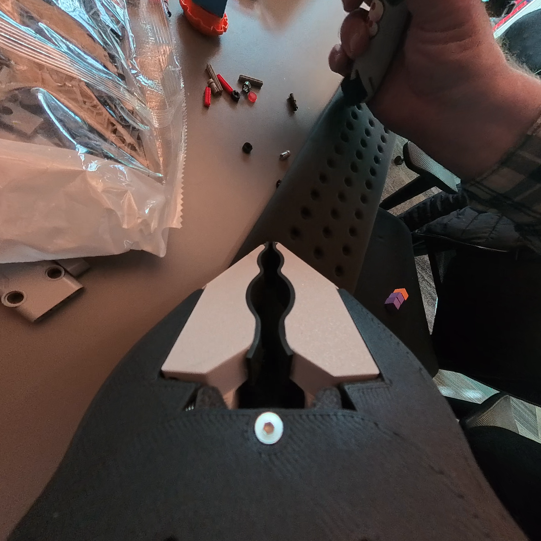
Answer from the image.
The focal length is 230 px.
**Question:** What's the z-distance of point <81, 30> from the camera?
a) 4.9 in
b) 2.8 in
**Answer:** a

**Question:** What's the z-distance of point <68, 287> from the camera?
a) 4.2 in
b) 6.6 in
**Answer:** a

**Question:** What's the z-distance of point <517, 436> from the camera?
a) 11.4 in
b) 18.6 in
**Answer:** a

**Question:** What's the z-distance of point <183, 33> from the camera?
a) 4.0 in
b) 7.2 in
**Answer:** b

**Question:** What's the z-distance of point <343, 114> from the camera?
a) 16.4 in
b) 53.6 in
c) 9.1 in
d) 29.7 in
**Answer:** c

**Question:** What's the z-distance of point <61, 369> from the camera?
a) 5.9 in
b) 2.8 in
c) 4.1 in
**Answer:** c

